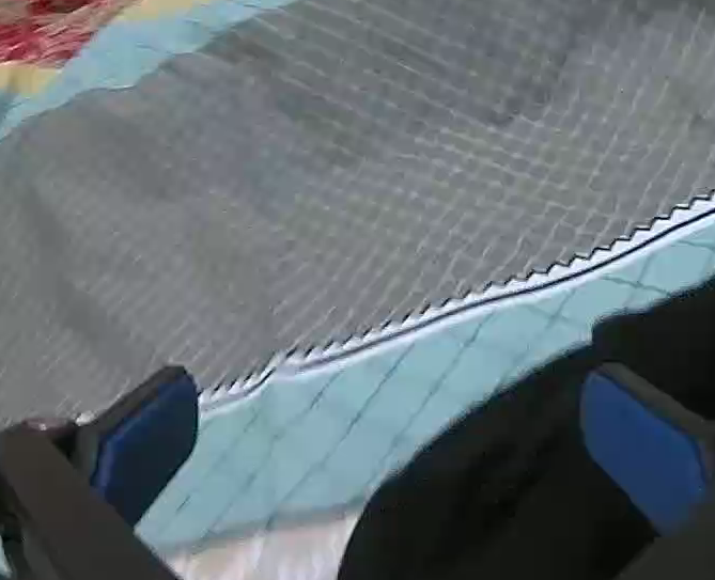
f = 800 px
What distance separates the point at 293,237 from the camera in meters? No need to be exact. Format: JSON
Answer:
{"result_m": 0.45}
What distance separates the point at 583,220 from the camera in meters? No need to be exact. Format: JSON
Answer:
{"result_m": 0.36}
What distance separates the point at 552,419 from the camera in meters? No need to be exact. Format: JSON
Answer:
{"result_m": 0.27}
